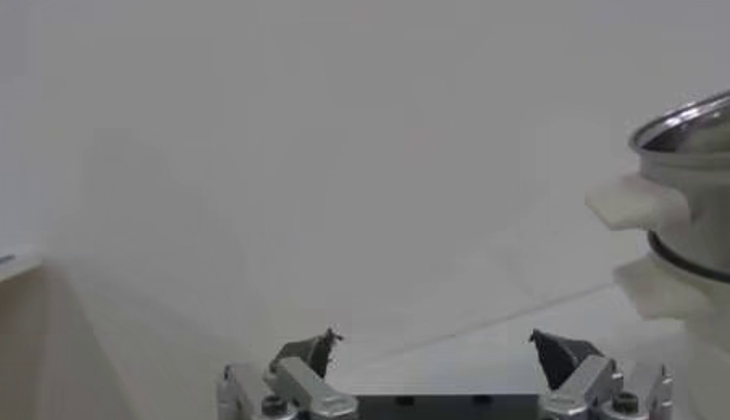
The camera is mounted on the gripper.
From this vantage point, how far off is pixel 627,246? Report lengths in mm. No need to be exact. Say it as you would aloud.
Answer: Six hundred forty-four millimetres.
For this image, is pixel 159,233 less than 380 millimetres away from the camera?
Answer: Nope.
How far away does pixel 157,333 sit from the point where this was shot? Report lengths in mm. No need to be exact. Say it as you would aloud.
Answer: Six hundred sixty-eight millimetres.
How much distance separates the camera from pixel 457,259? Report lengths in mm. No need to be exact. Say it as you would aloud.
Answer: Six hundred forty-nine millimetres.
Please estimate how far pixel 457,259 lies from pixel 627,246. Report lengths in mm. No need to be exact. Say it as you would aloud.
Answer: Two hundred fifteen millimetres.
